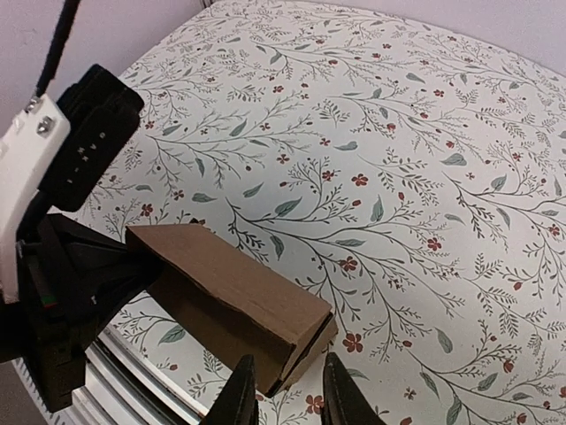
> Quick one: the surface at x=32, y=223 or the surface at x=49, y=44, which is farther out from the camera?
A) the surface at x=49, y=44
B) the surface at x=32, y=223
A
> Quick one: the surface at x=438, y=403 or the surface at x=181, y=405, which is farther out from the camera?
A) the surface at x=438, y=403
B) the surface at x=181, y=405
B
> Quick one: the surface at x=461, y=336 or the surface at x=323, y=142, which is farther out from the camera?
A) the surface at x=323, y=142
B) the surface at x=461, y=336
A
